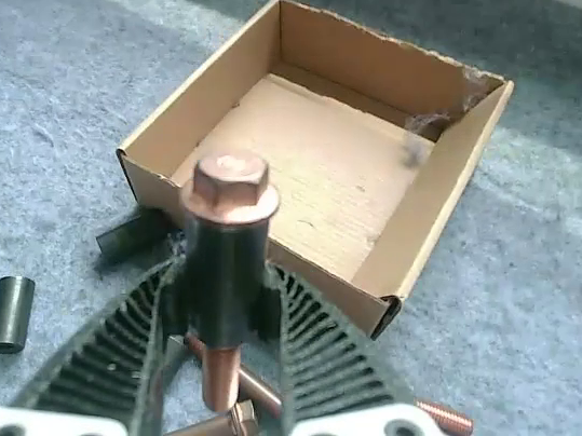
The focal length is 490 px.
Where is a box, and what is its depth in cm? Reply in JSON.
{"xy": [309, 90], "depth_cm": 32.8}
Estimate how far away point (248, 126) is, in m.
0.310
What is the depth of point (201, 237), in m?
0.106
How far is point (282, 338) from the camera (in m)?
0.097
